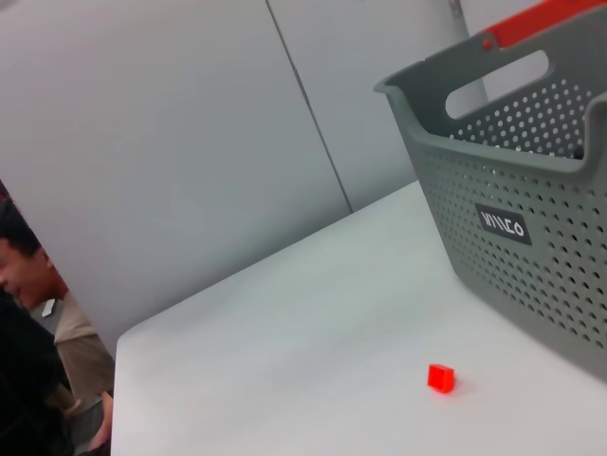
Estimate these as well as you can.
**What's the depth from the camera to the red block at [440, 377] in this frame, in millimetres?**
Approximately 418 millimetres

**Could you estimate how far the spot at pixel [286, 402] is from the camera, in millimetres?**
Approximately 486 millimetres

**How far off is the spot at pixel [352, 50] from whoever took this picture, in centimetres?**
Approximately 80.3 centimetres

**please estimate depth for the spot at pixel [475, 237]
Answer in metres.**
Approximately 0.437 metres

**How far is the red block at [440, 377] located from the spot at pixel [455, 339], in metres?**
Approximately 0.060 metres

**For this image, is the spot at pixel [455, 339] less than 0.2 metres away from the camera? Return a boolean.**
False

